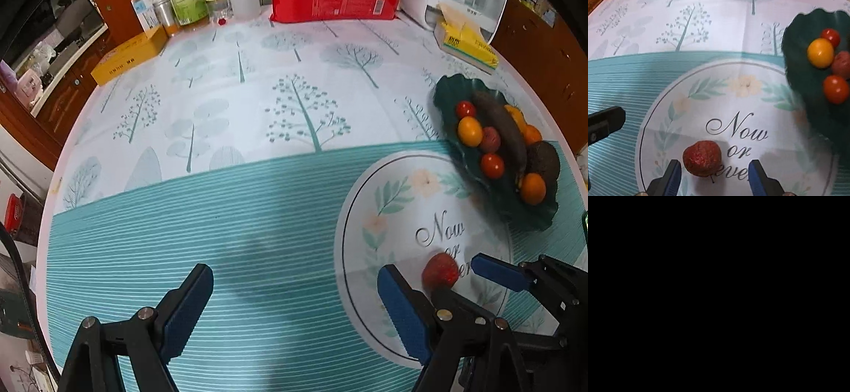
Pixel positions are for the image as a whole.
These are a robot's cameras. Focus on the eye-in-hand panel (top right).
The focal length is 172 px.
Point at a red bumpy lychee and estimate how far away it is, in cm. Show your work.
Pixel: (702, 158)
Edge pixels: (700, 140), (704, 177)
Apparent span = √((704 - 700)² + (177 - 140)²) = 37 px
True span ≈ 3.0 cm
Distance = focal length × true span / apparent span = 172 × 3.0 / 37 = 13.9 cm
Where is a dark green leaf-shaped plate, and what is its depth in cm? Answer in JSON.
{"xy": [803, 33], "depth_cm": 17.3}
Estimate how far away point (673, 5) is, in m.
0.273
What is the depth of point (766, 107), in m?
0.163
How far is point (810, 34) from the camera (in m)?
0.176
